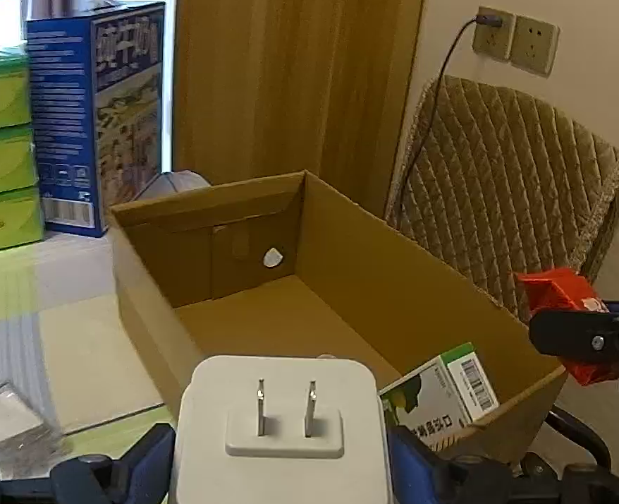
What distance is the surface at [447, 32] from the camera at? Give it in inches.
Looks like 36.4 inches.

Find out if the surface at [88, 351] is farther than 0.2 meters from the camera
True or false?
True.

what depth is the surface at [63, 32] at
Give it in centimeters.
That's 50.3 centimeters.

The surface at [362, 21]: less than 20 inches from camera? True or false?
False.

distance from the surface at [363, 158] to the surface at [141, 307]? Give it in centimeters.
Around 74.3 centimeters, point to point.

